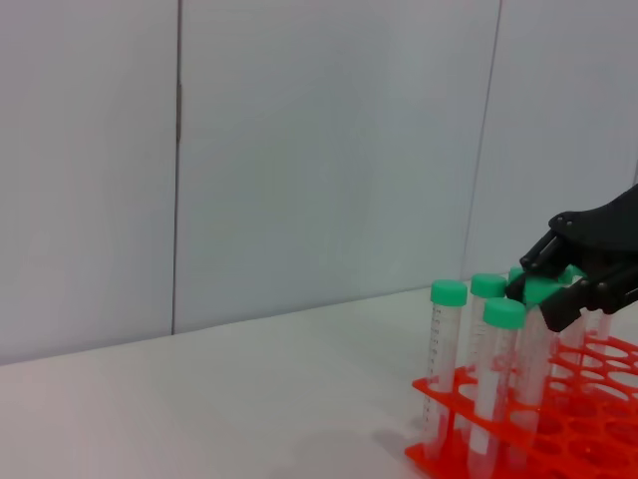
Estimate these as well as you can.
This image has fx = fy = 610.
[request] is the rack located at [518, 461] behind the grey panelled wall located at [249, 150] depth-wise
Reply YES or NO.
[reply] NO.
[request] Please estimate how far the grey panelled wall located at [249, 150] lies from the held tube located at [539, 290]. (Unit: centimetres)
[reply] 29.8 cm.
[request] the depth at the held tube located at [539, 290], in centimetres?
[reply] 34.3 cm.
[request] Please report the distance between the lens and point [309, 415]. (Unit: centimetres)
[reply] 43.0 cm.
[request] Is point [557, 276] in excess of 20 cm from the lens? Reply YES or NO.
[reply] YES.
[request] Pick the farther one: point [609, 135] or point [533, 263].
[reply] Point [609, 135].
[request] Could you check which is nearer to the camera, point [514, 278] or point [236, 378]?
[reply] Point [514, 278].
